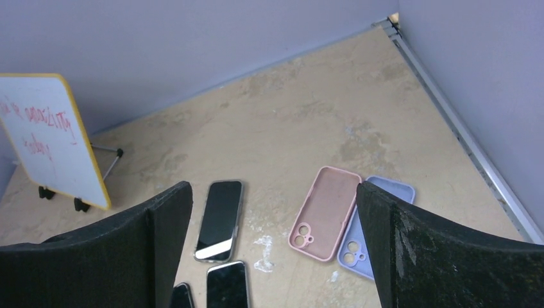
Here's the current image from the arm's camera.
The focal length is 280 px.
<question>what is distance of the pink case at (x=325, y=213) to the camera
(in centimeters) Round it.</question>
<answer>45cm</answer>
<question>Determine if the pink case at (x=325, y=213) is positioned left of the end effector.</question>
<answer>No</answer>
